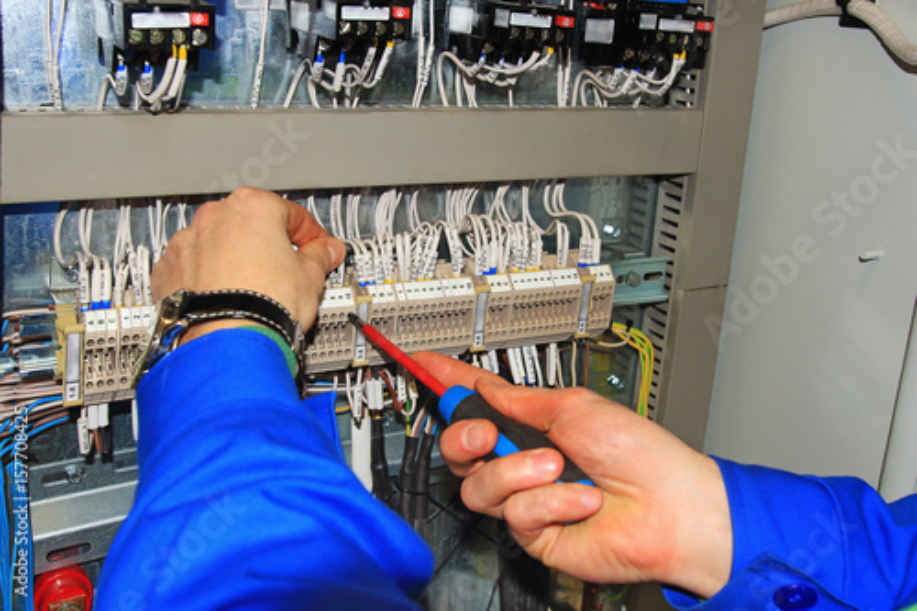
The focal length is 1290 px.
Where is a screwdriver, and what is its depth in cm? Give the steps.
Pixel: (472, 406)
Endpoints: (347, 318), (591, 485)
Apparent span = sqrt((591 - 347)^2 + (485 - 318)^2) = 296 px
Physical span ≈ 18.4 cm
Depth = focal length * physical span / apparent span = 1290 * 18.4 / 296 = 80.2 cm
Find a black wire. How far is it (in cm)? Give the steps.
Pixel: (420, 483)
Endpoints: (417, 531), (426, 433)
Apparent span = sqrt((426 - 417)^2 + (531 - 433)^2) = 98 px
Physical span ≈ 8.1 cm
Depth = focal length * physical span / apparent span = 1290 * 8.1 / 98 = 106.6 cm
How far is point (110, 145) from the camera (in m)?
0.846
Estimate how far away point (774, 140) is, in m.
1.064
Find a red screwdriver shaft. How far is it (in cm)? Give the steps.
Pixel: (398, 356)
Endpoints: (347, 314), (444, 393)
Apparent span = sqrt((444 - 347)^2 + (393 - 314)^2) = 125 px
Physical span ≈ 8.2 cm
Depth = focal length * physical span / apparent span = 1290 * 8.2 / 125 = 84.6 cm
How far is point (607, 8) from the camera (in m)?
0.978
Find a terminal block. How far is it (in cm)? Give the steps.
Pixel: (99, 353)
Endpoints: (68, 406), (129, 307)
Apparent span = sqrt((129 - 68)^2 + (406 - 307)^2) = 116 px
Physical span ≈ 8.0 cm
Depth = focal length * physical span / apparent span = 1290 * 8.0 / 116 = 89.0 cm
